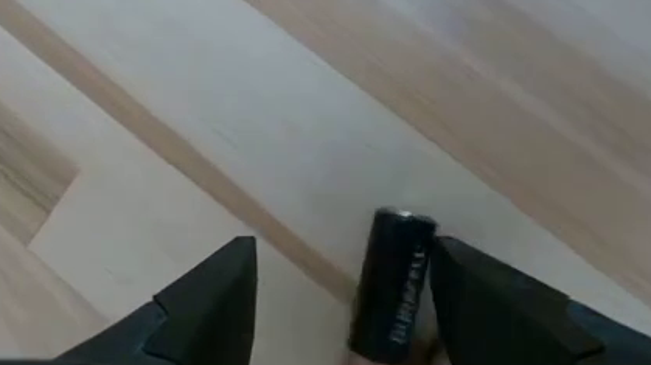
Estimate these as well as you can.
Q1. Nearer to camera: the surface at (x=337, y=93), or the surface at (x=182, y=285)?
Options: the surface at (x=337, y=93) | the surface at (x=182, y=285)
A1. the surface at (x=182, y=285)

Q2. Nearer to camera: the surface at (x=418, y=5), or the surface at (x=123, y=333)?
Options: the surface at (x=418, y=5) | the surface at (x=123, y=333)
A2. the surface at (x=123, y=333)

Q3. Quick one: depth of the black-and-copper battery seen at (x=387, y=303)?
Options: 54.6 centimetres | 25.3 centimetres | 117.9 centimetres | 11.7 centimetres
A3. 11.7 centimetres

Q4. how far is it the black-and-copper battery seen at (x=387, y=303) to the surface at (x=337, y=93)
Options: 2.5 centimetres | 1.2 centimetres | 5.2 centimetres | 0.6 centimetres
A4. 5.2 centimetres

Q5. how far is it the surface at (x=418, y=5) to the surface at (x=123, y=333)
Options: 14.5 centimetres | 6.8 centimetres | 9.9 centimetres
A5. 9.9 centimetres

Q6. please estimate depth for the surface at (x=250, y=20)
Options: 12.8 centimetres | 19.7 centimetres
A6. 12.8 centimetres

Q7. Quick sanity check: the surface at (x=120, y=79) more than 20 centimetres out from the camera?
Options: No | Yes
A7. No

